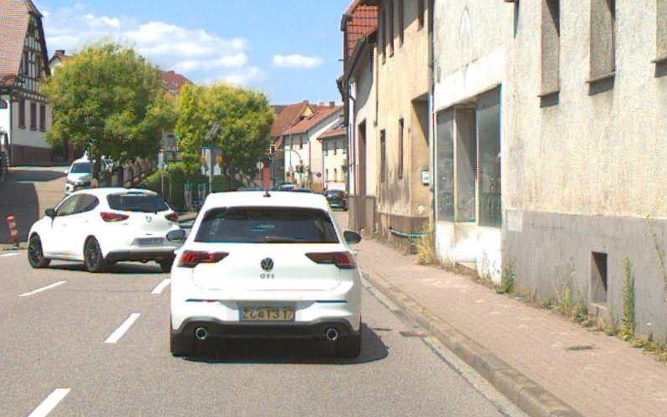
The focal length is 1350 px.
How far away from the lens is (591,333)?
40.6 ft

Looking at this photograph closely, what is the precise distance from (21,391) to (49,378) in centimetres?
65

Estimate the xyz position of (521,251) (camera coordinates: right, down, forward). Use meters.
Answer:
(2.33, 0.50, 16.90)

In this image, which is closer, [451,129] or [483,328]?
[483,328]

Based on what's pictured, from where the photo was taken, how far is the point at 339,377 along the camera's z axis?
1102cm

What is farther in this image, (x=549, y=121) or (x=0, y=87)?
(x=0, y=87)

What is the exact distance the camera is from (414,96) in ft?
89.7

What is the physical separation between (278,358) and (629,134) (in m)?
3.70

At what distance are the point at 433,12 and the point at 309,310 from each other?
44.8 feet

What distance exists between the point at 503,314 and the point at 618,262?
7.53 feet

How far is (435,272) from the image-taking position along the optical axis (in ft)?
70.6

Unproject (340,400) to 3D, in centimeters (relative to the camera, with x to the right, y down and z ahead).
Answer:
(5, 130, 961)

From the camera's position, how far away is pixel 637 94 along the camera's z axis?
1198 cm

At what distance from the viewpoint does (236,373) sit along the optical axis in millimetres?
11102

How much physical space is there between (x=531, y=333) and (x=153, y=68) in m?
45.7

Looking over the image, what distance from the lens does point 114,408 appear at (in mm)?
9169

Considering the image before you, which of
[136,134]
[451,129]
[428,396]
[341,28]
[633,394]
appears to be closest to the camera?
[633,394]

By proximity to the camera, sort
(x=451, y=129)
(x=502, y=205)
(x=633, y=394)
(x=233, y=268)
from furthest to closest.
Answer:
(x=451, y=129), (x=502, y=205), (x=233, y=268), (x=633, y=394)

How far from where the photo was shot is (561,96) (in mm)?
14726

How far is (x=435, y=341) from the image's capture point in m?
13.5

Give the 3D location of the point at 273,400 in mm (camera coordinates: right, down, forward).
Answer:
(-425, 1308, 9641)

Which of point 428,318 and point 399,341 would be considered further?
point 428,318

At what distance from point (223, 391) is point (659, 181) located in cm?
409
